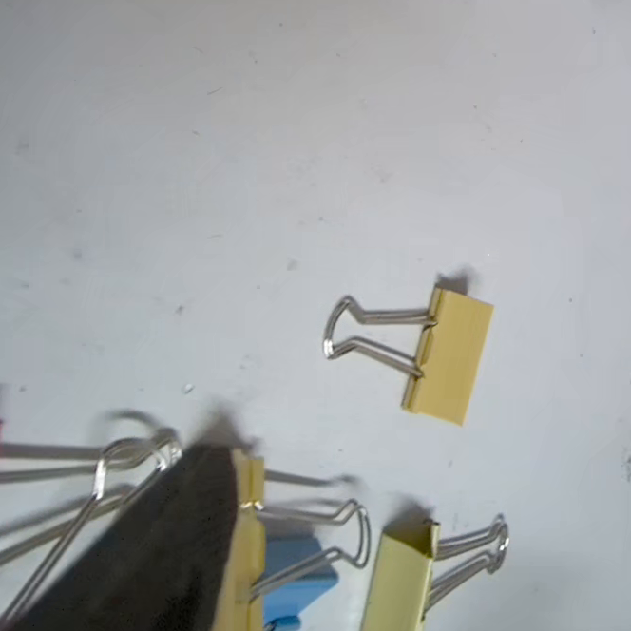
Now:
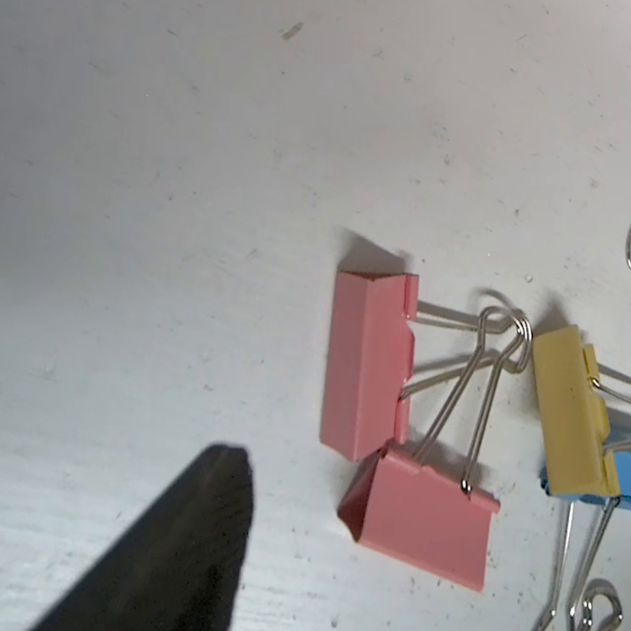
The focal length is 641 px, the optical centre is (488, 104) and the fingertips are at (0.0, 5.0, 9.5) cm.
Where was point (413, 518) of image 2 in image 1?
out of view
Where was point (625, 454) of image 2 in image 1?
[282, 589]
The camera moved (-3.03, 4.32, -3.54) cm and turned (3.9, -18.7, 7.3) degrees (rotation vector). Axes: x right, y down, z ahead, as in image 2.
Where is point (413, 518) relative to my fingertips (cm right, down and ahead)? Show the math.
Match in image 1: out of view, so can't triangulate
Depth by eye ≈ 20.7 cm
Right of the camera ≈ -2.4 cm
Down from the camera ≈ 12.5 cm
From the fingertips = (right, down, depth) - fingertips = (-2.4, 12.5, 20.7) - (0.0, 5.0, 9.5) = (-2.4, 7.5, 11.2) cm
Would the fingertips close on that exact spot? no
